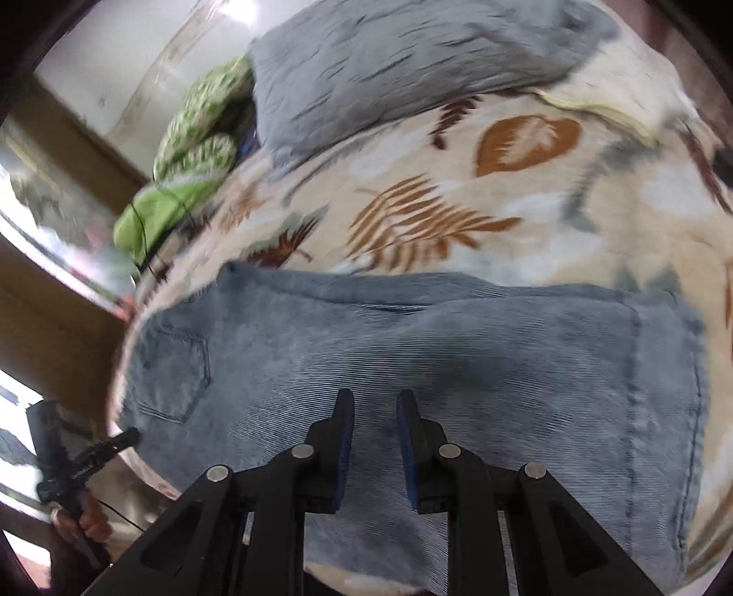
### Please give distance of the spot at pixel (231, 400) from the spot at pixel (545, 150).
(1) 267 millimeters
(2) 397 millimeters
(2)

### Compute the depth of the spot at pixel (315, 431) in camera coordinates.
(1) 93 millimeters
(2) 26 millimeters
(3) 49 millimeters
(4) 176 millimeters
(1)

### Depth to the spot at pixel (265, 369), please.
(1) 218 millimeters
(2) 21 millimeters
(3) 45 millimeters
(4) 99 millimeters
(1)

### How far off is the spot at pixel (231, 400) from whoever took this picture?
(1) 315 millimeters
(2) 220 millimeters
(2)

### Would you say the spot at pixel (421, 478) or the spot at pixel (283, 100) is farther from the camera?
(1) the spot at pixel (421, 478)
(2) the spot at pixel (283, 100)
(2)

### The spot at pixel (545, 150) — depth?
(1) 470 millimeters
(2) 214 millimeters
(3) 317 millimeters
(2)

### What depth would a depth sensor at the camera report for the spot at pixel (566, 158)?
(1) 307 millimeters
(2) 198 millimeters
(2)

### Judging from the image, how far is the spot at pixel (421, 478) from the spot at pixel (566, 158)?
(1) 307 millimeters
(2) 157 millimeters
(1)

